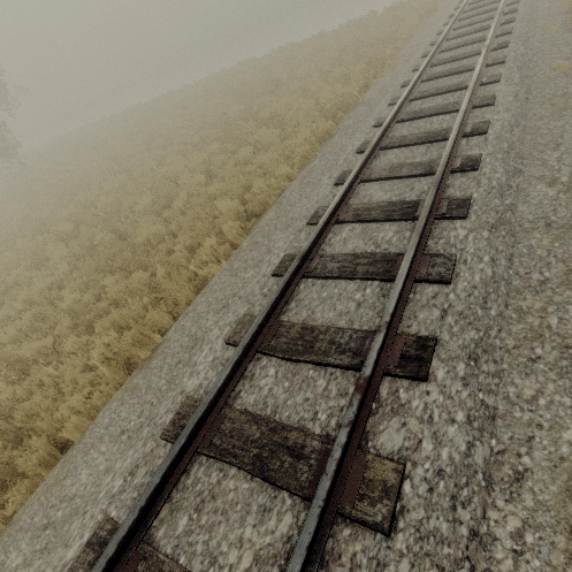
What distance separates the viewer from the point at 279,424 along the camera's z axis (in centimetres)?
357

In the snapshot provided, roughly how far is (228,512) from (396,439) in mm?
1523

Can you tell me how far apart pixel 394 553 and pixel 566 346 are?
87.8 inches

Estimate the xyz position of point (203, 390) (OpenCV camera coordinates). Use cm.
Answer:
(-92, 117, 437)

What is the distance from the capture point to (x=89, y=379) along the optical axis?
20.2 feet

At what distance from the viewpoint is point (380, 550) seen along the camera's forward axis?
8.51 ft

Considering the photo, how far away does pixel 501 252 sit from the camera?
4.10 m

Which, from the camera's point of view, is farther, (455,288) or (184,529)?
(455,288)

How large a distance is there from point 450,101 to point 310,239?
5142 millimetres

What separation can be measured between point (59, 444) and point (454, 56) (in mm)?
12218

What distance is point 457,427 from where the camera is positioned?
9.70 feet

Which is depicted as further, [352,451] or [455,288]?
[455,288]

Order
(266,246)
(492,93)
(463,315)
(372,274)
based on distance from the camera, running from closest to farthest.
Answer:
(463,315), (372,274), (266,246), (492,93)

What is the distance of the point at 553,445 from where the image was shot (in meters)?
2.68

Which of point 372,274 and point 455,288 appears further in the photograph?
point 372,274

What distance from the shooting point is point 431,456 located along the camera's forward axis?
2861 mm

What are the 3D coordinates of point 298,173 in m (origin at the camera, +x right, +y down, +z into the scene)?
(0.32, -2.66, 8.47)

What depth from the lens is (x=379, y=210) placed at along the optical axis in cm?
548

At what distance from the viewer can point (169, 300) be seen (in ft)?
21.6

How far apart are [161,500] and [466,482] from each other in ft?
8.47

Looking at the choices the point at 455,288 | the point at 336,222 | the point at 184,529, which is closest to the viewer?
the point at 184,529

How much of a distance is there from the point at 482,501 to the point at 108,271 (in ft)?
28.8

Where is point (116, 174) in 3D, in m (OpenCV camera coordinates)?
(-7.13, -4.81, 16.00)
